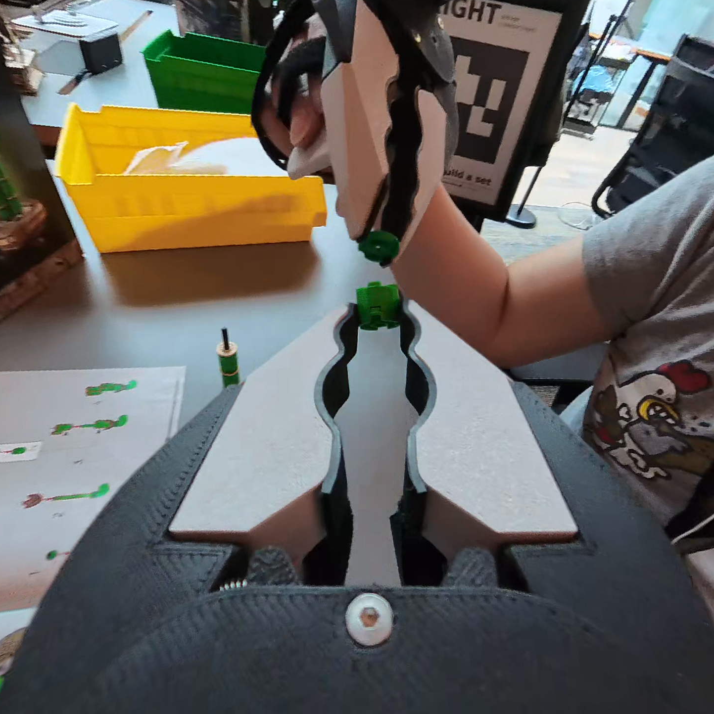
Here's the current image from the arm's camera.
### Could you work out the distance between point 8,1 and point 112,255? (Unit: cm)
531.7 cm

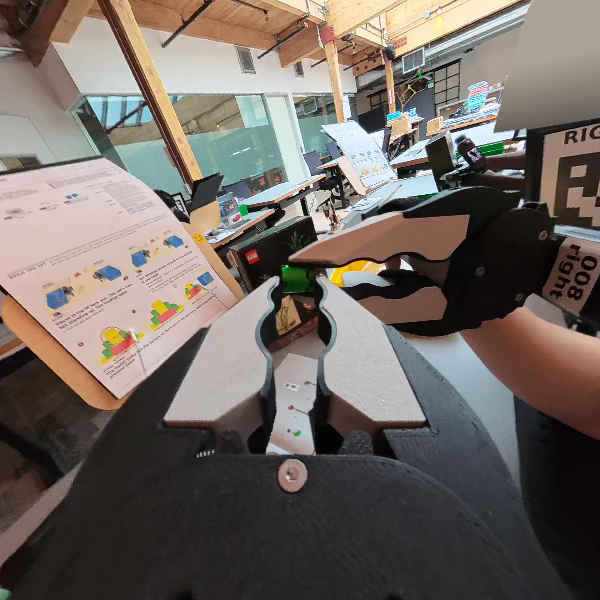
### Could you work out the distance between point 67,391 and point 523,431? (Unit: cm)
284.5 cm

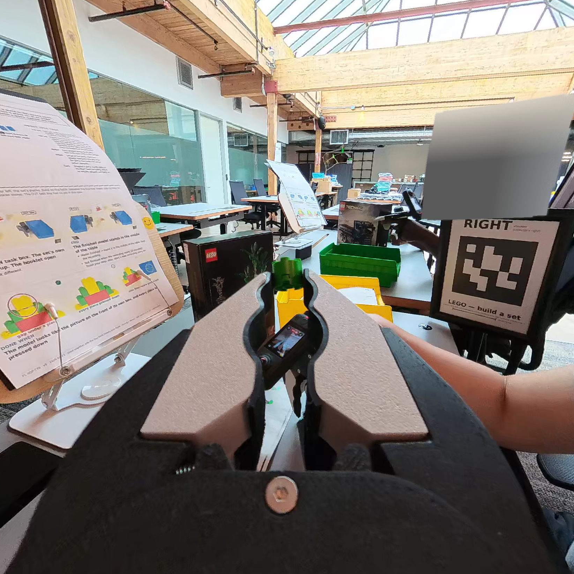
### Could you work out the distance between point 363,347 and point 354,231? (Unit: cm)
137.3 cm

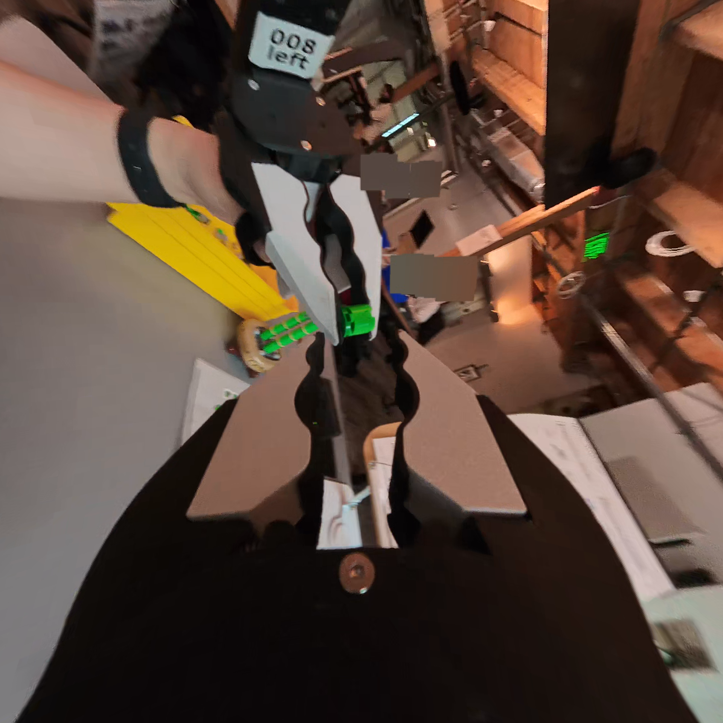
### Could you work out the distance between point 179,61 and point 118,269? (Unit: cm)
175.9 cm

